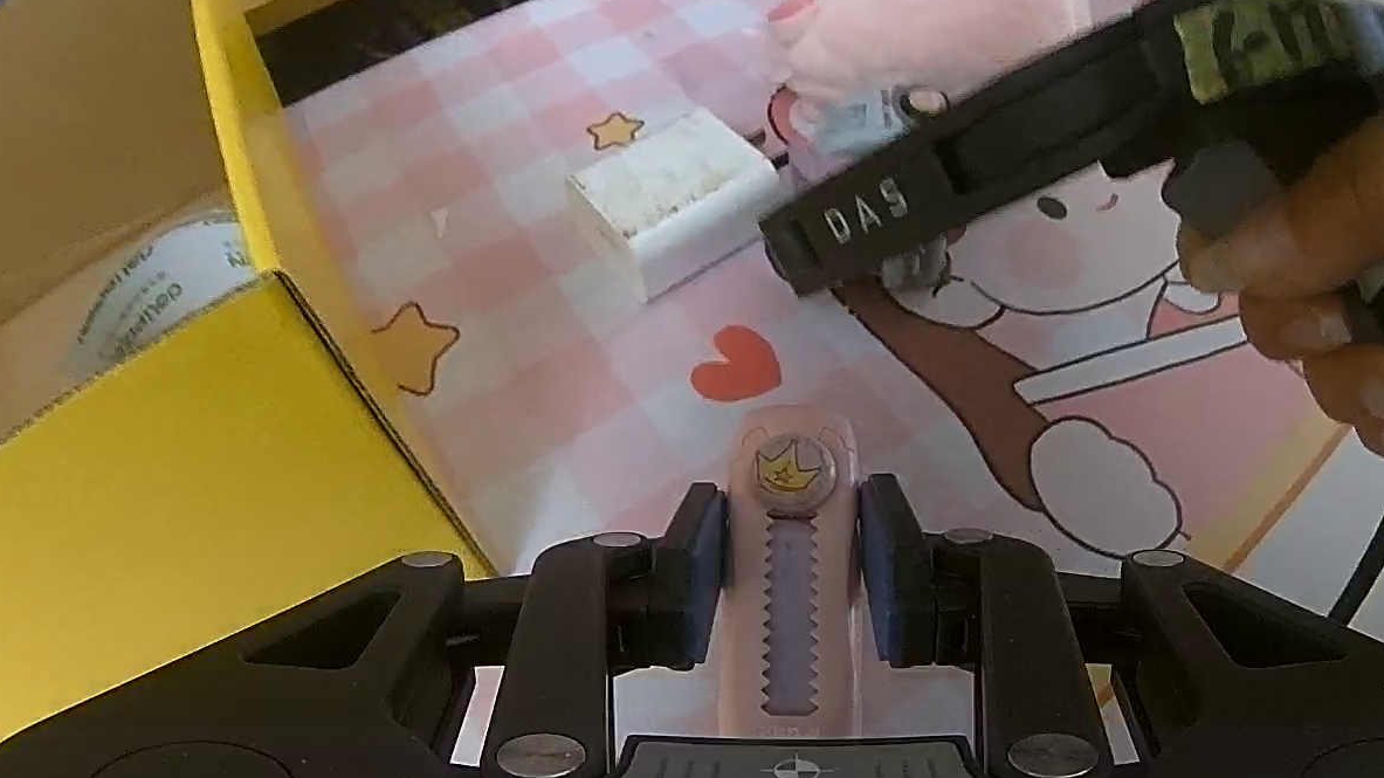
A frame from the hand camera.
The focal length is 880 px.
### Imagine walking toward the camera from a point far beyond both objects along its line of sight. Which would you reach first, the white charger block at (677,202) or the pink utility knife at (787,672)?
the white charger block

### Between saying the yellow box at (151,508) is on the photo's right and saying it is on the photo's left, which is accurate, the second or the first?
the second

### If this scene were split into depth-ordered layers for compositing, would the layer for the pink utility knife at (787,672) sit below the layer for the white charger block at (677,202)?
no

